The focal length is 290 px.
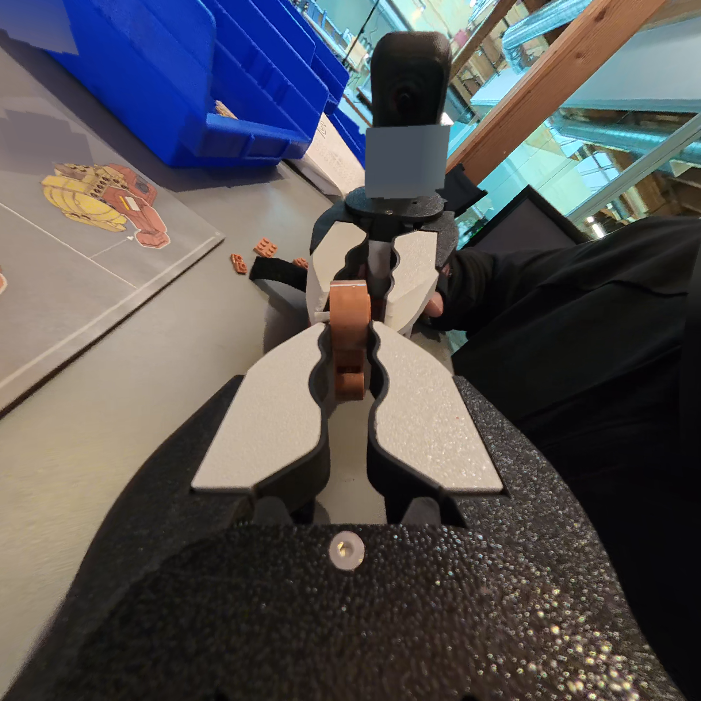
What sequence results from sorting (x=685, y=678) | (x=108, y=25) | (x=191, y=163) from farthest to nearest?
1. (x=191, y=163)
2. (x=108, y=25)
3. (x=685, y=678)

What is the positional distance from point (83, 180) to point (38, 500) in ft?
0.575

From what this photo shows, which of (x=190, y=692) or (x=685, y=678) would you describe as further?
(x=685, y=678)

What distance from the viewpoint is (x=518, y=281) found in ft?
1.250

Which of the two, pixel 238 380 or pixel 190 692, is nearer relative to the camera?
pixel 190 692

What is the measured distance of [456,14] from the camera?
439.3 centimetres

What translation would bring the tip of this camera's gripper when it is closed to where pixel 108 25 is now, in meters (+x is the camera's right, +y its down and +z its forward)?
(-0.154, -0.198, 0.046)

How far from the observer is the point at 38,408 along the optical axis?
108mm

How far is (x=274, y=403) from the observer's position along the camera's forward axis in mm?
83

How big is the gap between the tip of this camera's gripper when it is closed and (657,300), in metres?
0.285

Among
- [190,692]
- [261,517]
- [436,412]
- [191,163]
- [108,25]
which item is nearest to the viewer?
[190,692]

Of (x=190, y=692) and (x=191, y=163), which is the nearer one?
(x=190, y=692)

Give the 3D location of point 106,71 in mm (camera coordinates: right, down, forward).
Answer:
(-172, -196, 206)

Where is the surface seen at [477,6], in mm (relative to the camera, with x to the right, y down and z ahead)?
(1851, -5021, 4292)

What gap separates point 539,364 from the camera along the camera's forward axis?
0.290 metres

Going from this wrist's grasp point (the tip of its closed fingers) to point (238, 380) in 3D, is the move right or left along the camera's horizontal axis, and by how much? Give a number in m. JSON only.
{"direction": "left", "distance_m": 0.034}

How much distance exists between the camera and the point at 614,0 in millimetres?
1092

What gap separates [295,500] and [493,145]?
5.956 ft

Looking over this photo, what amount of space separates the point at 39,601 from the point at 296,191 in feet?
1.338

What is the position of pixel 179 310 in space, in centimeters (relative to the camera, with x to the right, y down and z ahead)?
(-9.9, -2.3, 17.0)

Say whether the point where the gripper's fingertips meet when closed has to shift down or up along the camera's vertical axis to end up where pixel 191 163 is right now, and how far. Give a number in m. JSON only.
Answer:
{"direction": "up", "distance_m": 0.146}

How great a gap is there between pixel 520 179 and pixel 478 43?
208.9cm

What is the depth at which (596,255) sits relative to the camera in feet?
1.093

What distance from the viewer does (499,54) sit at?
4.751m

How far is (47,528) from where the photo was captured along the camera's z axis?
0.094 m

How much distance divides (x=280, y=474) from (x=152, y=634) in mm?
29

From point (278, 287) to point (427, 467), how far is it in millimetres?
209
